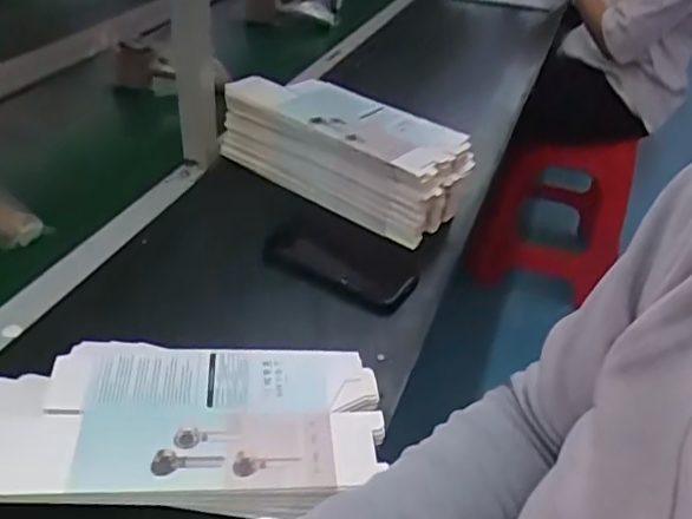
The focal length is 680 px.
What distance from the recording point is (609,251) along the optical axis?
1.697 metres

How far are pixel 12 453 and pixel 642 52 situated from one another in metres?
1.429

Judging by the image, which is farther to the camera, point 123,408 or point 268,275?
point 268,275

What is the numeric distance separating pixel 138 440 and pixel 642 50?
1377mm

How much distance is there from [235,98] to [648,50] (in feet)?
3.448

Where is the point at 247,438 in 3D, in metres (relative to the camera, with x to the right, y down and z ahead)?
(-0.065, 0.118, 0.444)

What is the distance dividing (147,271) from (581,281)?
1271mm

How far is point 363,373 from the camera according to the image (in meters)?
0.499

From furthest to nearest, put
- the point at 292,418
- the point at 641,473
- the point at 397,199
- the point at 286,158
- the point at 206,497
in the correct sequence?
the point at 286,158 > the point at 397,199 > the point at 292,418 > the point at 206,497 > the point at 641,473

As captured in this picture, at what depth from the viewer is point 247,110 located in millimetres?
769

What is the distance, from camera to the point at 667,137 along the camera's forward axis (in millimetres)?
1655

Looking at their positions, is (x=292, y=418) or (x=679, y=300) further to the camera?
(x=292, y=418)

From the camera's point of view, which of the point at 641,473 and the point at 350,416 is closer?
the point at 641,473

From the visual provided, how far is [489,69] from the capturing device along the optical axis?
48.93 inches

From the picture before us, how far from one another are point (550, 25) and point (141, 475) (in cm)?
127.6

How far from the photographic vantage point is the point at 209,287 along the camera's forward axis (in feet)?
2.392

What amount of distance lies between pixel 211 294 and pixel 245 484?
34.3 cm

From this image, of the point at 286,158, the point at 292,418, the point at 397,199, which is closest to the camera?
the point at 292,418

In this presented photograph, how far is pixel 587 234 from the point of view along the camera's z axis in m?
2.037

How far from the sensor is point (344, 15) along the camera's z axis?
124.7 centimetres

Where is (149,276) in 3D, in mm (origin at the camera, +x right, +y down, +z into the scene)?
(-201, 18, 692)

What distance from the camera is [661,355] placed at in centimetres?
25.7

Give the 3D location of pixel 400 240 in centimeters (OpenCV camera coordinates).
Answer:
(5.8, -2.0, 71.0)
